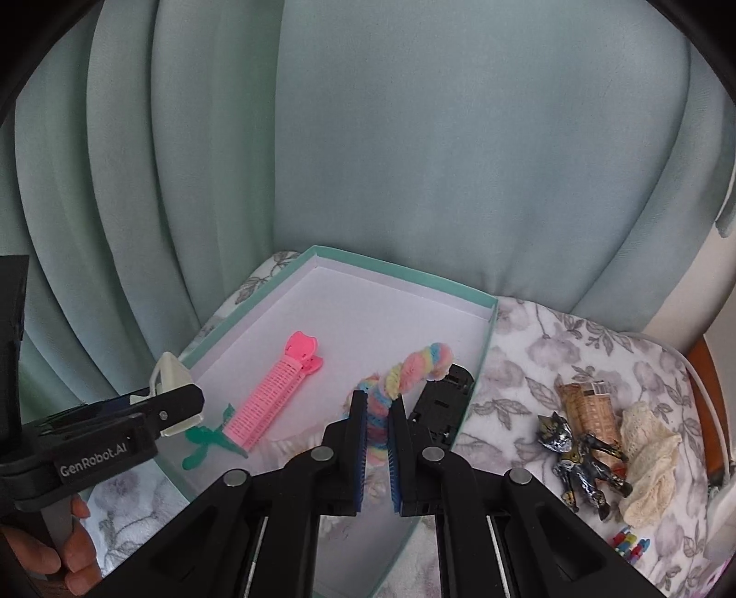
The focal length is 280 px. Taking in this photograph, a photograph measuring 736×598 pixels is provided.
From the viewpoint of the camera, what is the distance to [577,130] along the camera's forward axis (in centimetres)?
14.5

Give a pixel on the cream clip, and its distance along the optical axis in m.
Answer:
(170, 373), 0.151 m

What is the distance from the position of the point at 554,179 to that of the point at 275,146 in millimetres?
284

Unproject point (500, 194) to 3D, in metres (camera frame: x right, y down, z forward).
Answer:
(0.119, -0.120, 0.225)

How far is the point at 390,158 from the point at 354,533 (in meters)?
0.307

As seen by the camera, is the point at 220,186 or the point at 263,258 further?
the point at 263,258

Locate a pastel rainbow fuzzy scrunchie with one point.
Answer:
[414,368]

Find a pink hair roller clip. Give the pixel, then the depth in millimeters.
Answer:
(276,396), 200 millimeters

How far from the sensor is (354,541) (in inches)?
5.67

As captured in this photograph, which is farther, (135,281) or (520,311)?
(520,311)

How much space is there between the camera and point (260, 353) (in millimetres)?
258

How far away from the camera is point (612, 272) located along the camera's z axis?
0.221 m

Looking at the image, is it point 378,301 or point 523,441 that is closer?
point 523,441

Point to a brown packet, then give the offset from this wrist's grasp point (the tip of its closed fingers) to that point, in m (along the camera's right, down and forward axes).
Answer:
(589, 405), offset (0.182, 0.033, 0.051)

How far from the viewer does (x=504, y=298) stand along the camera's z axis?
299mm

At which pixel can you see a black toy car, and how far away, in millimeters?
[442,400], 193 millimeters

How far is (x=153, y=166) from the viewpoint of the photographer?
6.31 inches

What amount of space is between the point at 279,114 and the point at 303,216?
0.428ft

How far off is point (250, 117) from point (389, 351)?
28.0cm

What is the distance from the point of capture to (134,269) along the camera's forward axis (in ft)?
0.568

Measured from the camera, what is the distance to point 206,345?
0.772 feet

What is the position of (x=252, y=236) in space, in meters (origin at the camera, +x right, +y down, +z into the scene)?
(-0.158, -0.114, 0.335)

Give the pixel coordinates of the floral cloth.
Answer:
(552, 350)
